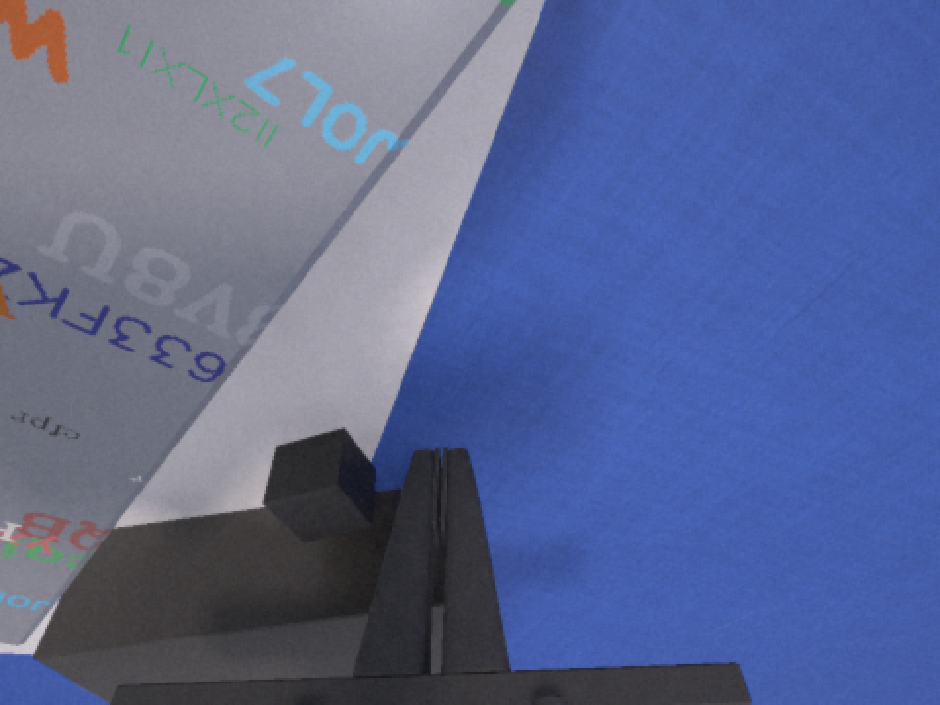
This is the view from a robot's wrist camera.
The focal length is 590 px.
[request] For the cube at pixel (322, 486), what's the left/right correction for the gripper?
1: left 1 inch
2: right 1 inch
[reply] 1
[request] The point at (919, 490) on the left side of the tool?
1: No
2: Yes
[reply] 1
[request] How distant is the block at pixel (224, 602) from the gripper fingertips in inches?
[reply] 2 inches.
